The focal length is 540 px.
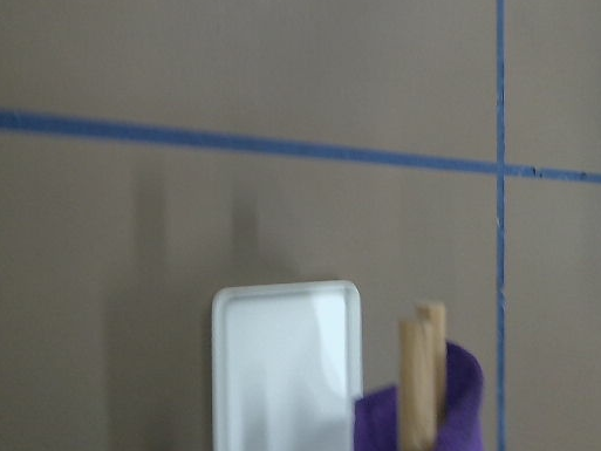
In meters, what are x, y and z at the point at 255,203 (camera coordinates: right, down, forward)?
(-0.028, -0.014, 0.343)

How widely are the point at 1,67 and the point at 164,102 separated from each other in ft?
0.276

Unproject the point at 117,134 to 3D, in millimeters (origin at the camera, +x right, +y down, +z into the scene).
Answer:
(-100, -50, 294)

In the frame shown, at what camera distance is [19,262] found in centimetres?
26.7

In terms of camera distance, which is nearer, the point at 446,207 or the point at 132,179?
the point at 132,179

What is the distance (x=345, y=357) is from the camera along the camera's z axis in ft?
1.251

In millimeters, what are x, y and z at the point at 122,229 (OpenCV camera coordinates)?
(-98, 2, 296)

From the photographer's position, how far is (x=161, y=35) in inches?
12.07

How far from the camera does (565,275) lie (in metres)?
0.534

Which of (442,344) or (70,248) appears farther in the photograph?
(70,248)

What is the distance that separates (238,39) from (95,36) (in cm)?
8.7

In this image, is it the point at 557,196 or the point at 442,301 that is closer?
the point at 442,301

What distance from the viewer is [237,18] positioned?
33.4cm

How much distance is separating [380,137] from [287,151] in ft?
0.269

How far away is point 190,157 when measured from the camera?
31.8cm

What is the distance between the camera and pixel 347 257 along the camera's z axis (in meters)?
0.385

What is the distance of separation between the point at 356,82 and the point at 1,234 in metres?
0.249

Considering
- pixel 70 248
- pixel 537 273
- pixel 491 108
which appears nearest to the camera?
pixel 70 248

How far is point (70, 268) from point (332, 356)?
0.183m

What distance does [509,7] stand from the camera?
1.582 feet

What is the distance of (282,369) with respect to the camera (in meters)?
0.353

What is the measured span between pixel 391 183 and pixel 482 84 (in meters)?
0.134

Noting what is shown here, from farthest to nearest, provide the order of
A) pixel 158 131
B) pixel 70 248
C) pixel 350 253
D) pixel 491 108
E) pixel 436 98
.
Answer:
pixel 491 108 → pixel 436 98 → pixel 350 253 → pixel 158 131 → pixel 70 248
